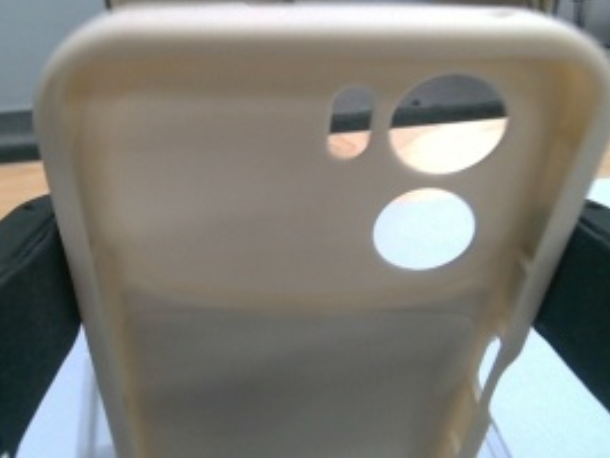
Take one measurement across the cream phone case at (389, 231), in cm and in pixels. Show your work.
Real size ≈ 8.2 cm
Edge pixels: (60, 231), (572, 231)
Size in pixels = 572 − 60 = 512 px
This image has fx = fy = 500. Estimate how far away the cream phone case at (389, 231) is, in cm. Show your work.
Distance = focal length × real size / size in pixels = 500 × 8.2 / 512 = 8.0 cm
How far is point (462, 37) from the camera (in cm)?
6.4
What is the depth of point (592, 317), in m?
0.079
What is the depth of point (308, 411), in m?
0.111
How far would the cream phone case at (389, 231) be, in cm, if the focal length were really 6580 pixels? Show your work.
Distance = focal length × real size / size in pixels = 6580 × 8.2 / 512 = 105.4 cm
